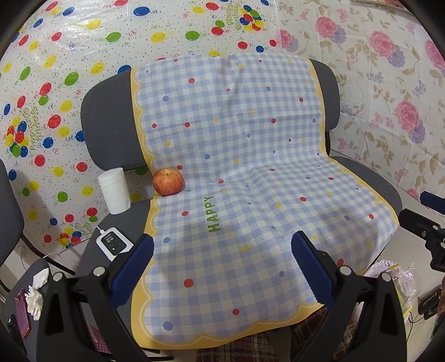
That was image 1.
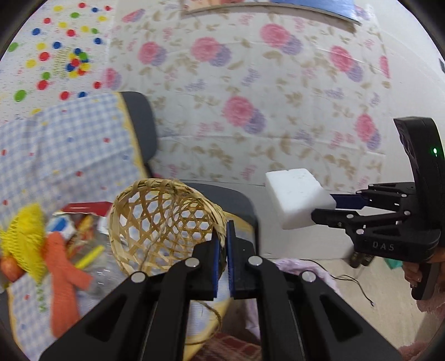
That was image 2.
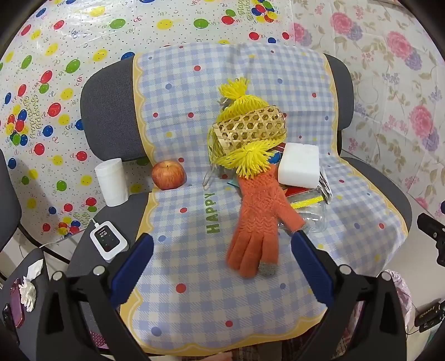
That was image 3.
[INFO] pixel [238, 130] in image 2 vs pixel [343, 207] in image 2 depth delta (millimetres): 412
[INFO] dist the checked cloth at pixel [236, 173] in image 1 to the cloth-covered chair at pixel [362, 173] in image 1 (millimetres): 404
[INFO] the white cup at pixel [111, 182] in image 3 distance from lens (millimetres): 346
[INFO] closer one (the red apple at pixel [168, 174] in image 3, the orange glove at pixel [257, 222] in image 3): orange glove
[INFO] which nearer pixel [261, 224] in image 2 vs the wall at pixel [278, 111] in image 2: wall at pixel [278, 111] in image 2
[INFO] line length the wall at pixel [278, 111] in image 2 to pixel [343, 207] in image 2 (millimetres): 455
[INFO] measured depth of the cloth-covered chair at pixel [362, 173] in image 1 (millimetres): 400
